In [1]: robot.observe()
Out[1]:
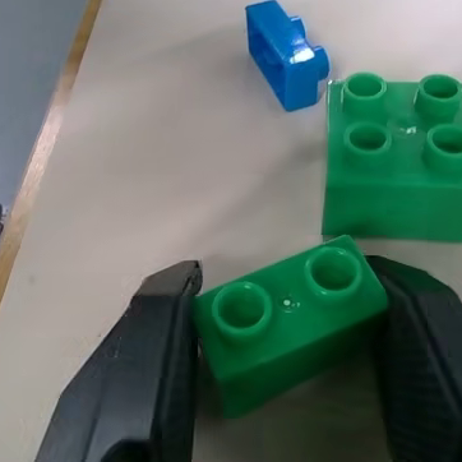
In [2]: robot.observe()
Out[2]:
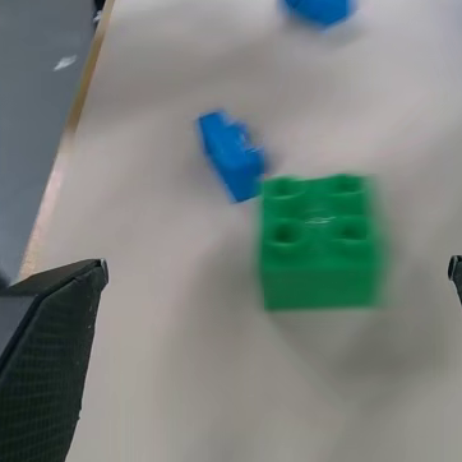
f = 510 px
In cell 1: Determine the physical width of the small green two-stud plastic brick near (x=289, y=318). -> Approx. 3.0cm
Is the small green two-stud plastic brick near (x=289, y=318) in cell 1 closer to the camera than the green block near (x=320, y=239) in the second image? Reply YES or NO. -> YES
